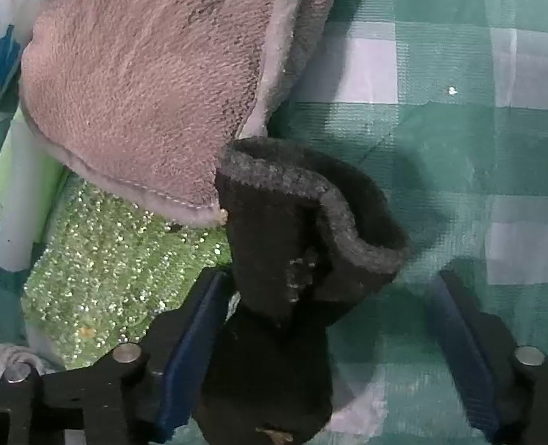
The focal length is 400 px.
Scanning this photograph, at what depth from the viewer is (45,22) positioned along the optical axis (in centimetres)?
11.0

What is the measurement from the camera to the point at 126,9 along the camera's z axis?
0.10m

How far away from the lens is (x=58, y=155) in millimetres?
126

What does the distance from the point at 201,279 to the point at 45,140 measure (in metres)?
0.08

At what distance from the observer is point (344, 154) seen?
130 mm

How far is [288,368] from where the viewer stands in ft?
0.34

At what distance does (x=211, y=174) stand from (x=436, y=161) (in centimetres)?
7.2

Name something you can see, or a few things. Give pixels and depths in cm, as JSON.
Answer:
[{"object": "dark sock", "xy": [292, 276], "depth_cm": 9.7}]

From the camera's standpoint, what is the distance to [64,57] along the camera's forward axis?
10.8 cm

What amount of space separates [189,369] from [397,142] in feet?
0.31

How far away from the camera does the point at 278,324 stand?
10.5 centimetres

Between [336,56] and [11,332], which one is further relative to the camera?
[11,332]

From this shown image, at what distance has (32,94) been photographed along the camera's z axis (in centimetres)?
11.7

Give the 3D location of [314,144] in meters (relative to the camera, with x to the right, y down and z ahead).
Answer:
(0.014, -0.027, 0.132)

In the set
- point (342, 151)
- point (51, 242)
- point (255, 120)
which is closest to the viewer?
point (255, 120)

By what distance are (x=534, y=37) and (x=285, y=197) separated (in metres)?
0.11

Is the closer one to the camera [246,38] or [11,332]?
[246,38]

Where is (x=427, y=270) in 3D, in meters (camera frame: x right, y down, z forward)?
(0.051, 0.017, 0.124)
